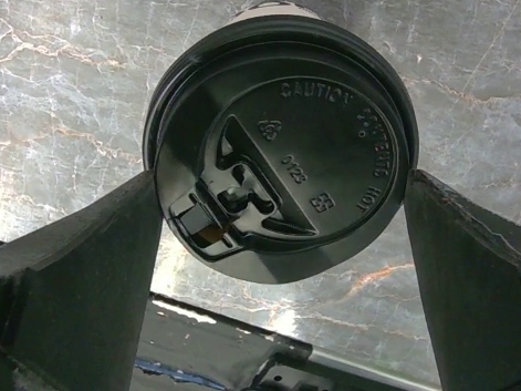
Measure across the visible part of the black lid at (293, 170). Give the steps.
Physical span ≈ 8.4 cm
Edge pixels: (223, 29), (339, 262)
Span in pixels = √((339 − 223)² + (262 − 29)²) = 260 px
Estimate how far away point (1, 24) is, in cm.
23.8
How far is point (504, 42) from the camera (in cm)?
25.8
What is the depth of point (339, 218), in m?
0.15
